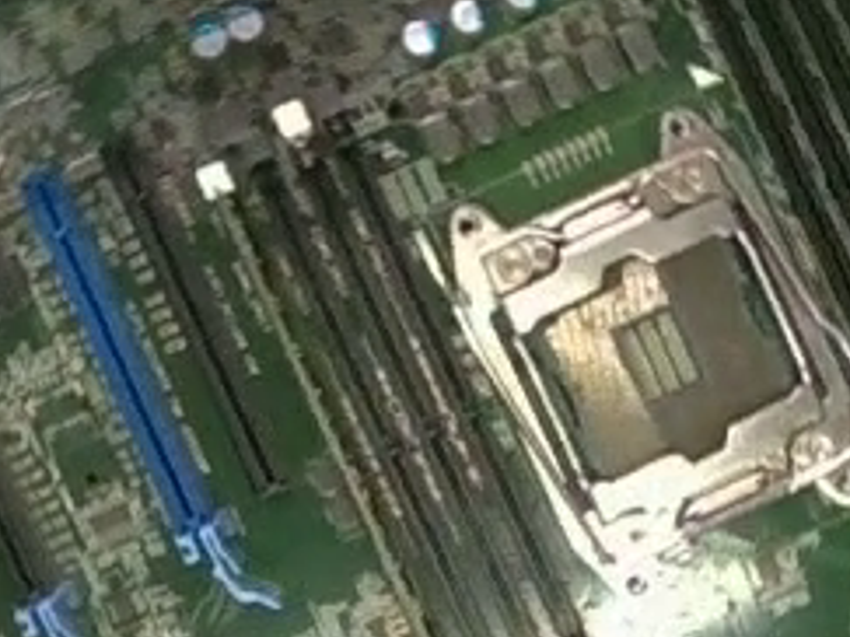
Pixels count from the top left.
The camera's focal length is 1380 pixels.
If someone looks at a mirrored copy of this photo, which side, right or left, should they search for the processor socket?

left

Would a gripper starting at the left edge of the image have more or less risk of hitting the processor socket than one at the right edge?

less

